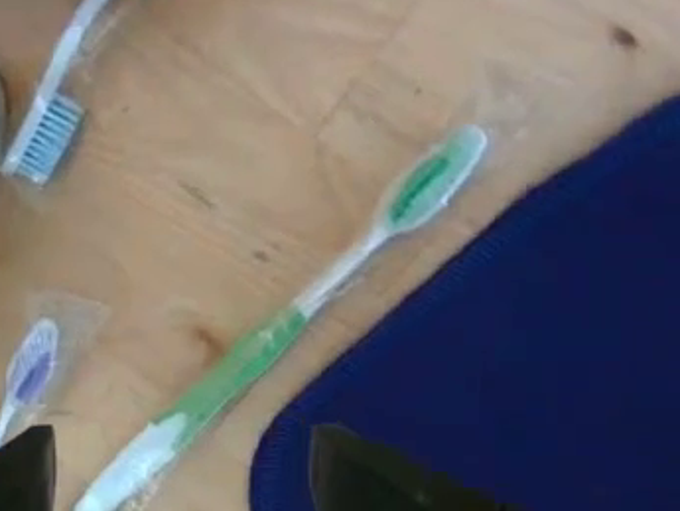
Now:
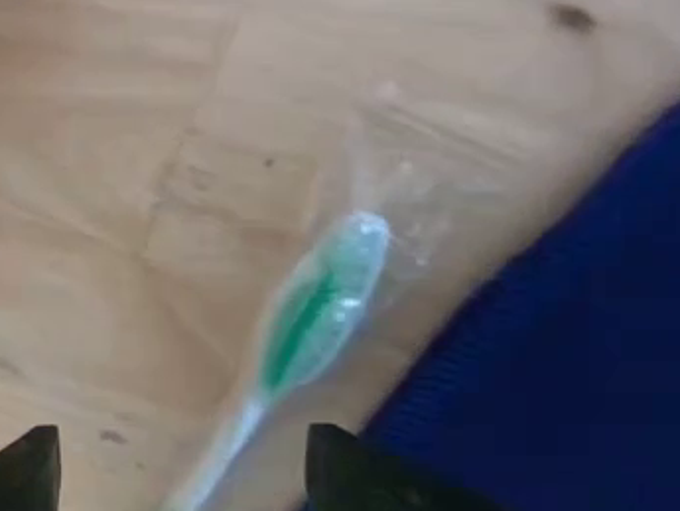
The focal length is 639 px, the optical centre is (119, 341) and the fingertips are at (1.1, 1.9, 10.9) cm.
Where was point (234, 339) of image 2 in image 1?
[362, 203]
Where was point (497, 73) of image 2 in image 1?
[574, 61]
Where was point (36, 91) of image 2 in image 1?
[278, 17]
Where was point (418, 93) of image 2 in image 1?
[527, 61]
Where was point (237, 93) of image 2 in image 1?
[410, 43]
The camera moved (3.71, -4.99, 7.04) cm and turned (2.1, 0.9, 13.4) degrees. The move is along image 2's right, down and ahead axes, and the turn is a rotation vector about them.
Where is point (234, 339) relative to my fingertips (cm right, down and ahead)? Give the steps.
Match in image 1: (362, 203)
Lens distortion: small
Corrected for the turn = (362, 203) rotated by (-2.1, -0.9, -13.4) degrees = (313, 177)
Shift in y = 177 - 339 = -162 px
Pixels from centre = 177 - 341 = -164 px
Depth = (focal length * move down - pixels from centre * move ahead) / shift = (639 * (-4.99) - (-164) * 7.04) / (-162) = (-3188.61 - (-1154.56)) / (-162) = -2034.05 / (-162) = 12.6 cm
Right of the camera = (x - centre x) * depth / focal length = (234 - 119) * 12.6 / 639 = 2.3 cm
Down from the camera = (y - centre y) * depth / focal length = (339 - 341) * 12.6 / 639 = 0.0 cm
From the fingertips = (right, down, depth) - fingertips = (2.3, 0.0, 12.6) - (1.1, 1.9, 10.9) = (1.2, -1.9, 1.7) cm
Between the fingers? no
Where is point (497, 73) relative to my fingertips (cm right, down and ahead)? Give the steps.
Match in image 1: (574, 61)
Lens distortion: too large to triangulate
Depth by eye ~ 9.6 cm
Right of the camera = (x - centre x) * depth / focal length = (497 - 119) * 9.6 / 639 = 5.7 cm
Down from the camera = (y - centre y) * depth / focal length = (73 - 341) * 9.6 / 639 = -4.0 cm
From the fingertips = (right, down, depth) - fingertips = (5.7, -4.0, 9.6) - (1.1, 1.9, 10.9) = (4.6, -5.9, -1.3) cm
Between the fingers? no
